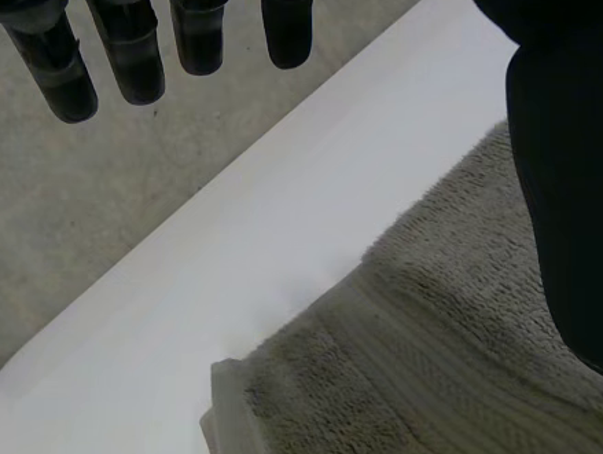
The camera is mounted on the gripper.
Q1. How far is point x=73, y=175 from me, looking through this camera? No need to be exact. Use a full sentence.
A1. Point x=73, y=175 sits 61 centimetres from the camera.

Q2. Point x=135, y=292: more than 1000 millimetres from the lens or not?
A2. nope

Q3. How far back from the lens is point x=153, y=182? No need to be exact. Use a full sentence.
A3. Along the camera's viewing axis, point x=153, y=182 is 64 centimetres out.

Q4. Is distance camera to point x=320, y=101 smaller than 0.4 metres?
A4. nope

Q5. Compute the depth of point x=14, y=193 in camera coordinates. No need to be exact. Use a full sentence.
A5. Point x=14, y=193 has a depth from the camera of 59 centimetres.

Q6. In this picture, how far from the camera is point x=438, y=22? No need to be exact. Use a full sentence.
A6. Point x=438, y=22 appears at a camera distance of 58 centimetres.

